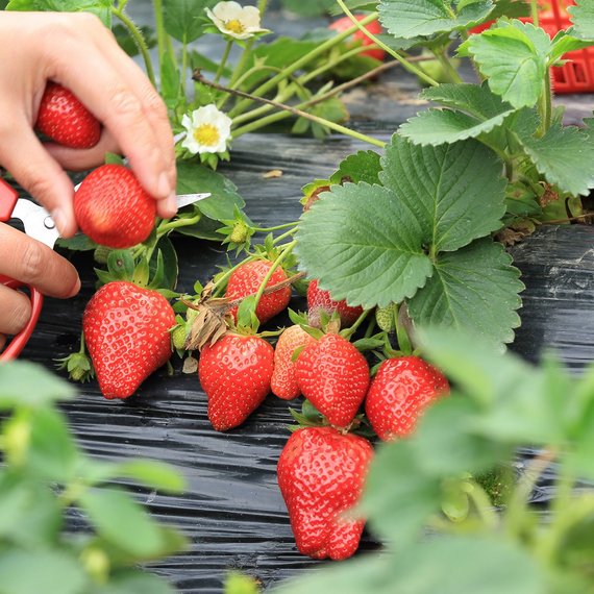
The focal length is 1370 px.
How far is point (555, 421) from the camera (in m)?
0.319
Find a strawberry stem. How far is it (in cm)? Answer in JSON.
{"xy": [288, 109], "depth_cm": 63.8}
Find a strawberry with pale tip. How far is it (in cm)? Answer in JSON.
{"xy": [324, 489], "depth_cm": 49.3}
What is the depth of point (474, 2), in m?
0.563
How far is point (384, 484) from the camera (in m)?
0.327
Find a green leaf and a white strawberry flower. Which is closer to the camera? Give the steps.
Green leaf: pixel (363, 246), depth: about 52.4 cm
White strawberry flower: pixel (206, 130), depth: about 65.1 cm
Compare the depths: 52.4 < 65.1
Closer: green leaf
